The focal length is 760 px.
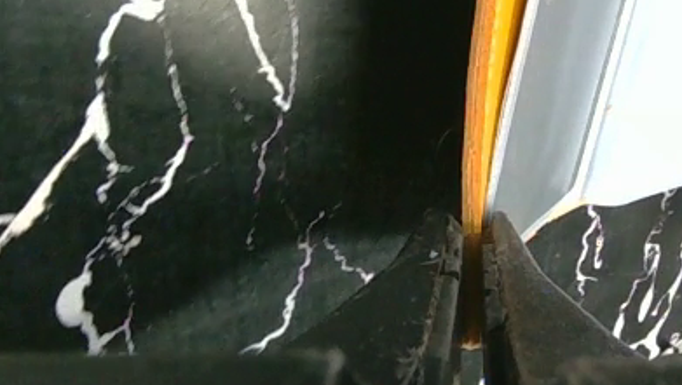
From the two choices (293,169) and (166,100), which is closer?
(166,100)

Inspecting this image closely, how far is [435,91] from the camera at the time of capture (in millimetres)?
158

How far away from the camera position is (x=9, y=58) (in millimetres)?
112

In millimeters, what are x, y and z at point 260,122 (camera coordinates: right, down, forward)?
(-14, -13, 139)

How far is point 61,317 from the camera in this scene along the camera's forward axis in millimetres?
136

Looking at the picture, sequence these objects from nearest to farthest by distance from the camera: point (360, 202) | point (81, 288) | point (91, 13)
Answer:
1. point (91, 13)
2. point (81, 288)
3. point (360, 202)

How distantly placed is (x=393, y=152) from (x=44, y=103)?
0.07 metres

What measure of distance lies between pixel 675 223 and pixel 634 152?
0.08 m

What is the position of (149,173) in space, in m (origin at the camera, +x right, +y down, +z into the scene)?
(-0.031, -0.004, 0.132)

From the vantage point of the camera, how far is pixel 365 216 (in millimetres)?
164

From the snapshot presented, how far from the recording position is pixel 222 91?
0.13 meters

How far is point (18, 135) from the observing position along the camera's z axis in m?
0.12

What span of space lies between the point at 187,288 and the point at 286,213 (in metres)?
0.02

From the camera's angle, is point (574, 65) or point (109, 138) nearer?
point (109, 138)

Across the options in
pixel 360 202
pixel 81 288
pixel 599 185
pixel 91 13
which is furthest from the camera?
pixel 599 185

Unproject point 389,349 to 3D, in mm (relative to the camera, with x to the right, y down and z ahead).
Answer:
(5, 16, 80)

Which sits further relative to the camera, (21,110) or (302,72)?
(302,72)

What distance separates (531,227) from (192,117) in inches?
3.01

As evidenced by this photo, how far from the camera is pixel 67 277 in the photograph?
133mm

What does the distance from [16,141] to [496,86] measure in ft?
0.24

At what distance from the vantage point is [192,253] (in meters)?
0.14

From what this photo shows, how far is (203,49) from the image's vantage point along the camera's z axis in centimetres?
12.6

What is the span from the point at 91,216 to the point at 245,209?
1.06 inches
